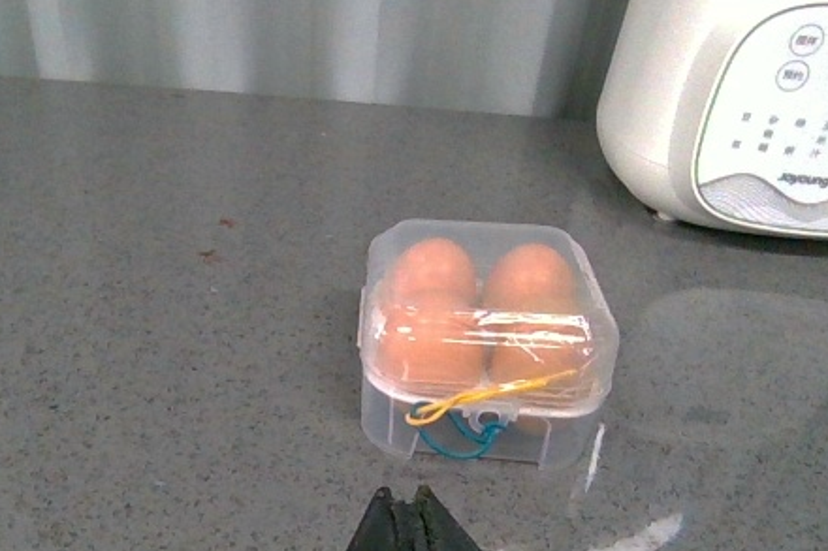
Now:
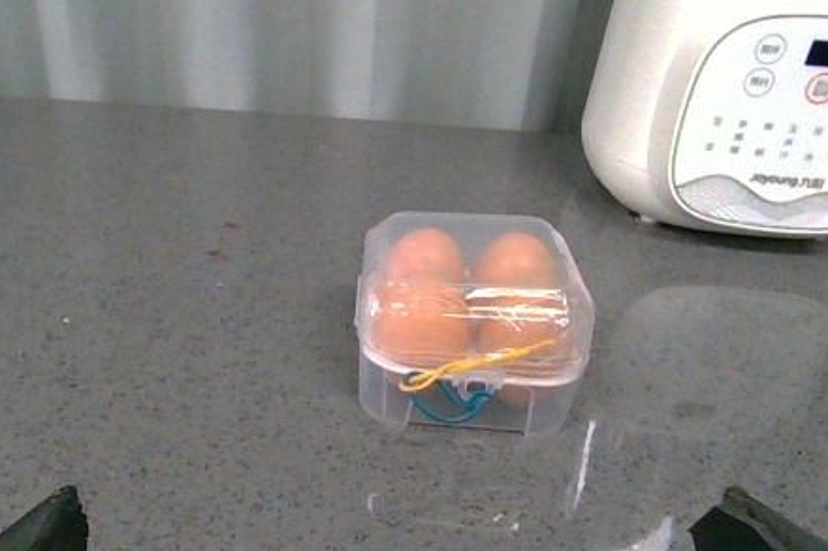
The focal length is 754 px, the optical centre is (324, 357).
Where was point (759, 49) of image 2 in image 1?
[794, 40]
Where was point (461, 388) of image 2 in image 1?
[473, 419]
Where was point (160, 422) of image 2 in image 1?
[147, 450]
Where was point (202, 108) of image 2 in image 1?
[197, 89]
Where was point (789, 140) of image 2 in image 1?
[822, 137]
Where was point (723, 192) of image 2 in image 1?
[749, 192]
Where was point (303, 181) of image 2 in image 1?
[303, 172]
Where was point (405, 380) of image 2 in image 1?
[412, 411]
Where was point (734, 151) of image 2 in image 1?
[763, 149]
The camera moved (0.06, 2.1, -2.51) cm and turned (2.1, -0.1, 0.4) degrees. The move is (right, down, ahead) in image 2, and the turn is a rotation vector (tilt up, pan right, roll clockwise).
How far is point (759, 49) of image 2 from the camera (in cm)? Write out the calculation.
Same point in image 1: (794, 40)
Lens distortion: small
Without the rotation = (794, 40) rotated by (-2.1, 0.1, -0.4) degrees = (787, 69)
Shift in x = 787 - 759 = 28 px
Pixels from centre = 787 - 324 = 463 px
Depth = (focal length * move right - pixels from centre * move ahead) / shift = (754 * 0.06 - 463 * (-2.51)) / 28 = (45.24 - (-1162.13)) / 28 = 1207.37 / 28 = 43.1 cm
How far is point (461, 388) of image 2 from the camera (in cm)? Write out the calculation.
Same point in image 1: (473, 419)
Lens distortion: small
Without the rotation = (473, 419) rotated by (-2.1, 0.1, -0.4) degrees = (475, 446)
Shift in y = 446 - 388 = 58 px
Pixels from centre = 446 - 357 = 89 px
Depth = (focal length * move down - pixels from centre * move ahead) / shift = (754 * 2.1 - 89 * (-2.51)) / 58 = (1583.4 - (-223.39)) / 58 = 1806.79 / 58 = 31.2 cm
